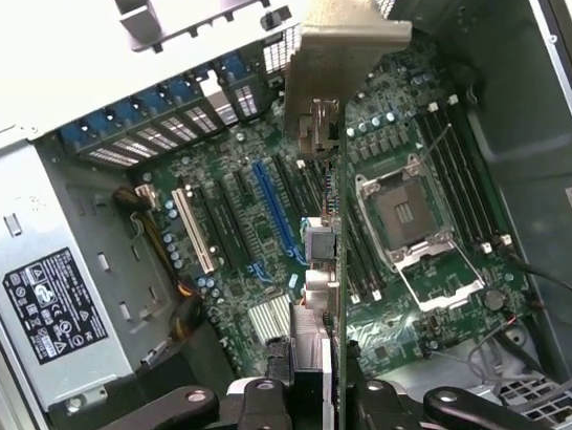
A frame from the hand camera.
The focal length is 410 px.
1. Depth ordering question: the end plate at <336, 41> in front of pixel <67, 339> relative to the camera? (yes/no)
Yes
